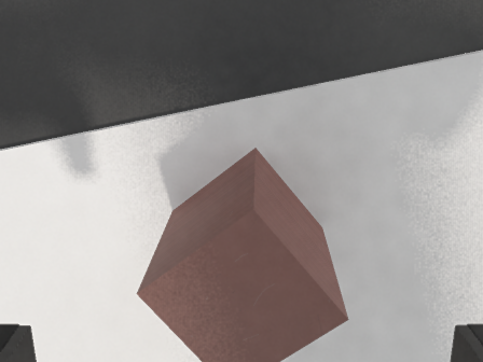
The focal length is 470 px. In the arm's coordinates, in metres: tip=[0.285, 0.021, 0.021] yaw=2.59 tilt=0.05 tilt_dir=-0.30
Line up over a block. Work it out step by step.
Block: at (244, 274)
Going straight down, the gripper lands at: (243, 314)
Error right in the picture ≈ 0.001 m
Error up in the picture ≈ 0.010 m
Picture right, in the arm's axes = (cos(yaw), sin(yaw)) = (cos(2.59), sin(2.59)) = (-0.852, 0.524)
Picture up, in the arm's axes = (-sin(yaw), cos(yaw)) = (-0.524, -0.852)
Move = error right * picture right + error up * picture up = 0.001 * (-0.852, 0.524) + 0.010 * (-0.524, -0.852) = (-0.006, -0.008) m
Target = tip + move = (0.285, 0.021) + (-0.006, -0.008) = (0.279, 0.013) m
Distance to move = sqrt((-0.006)^2 + (-0.008)^2) = 0.010 m
Lined up to begin with (within 0.02 m)? 0.010 < 0.02, so yes
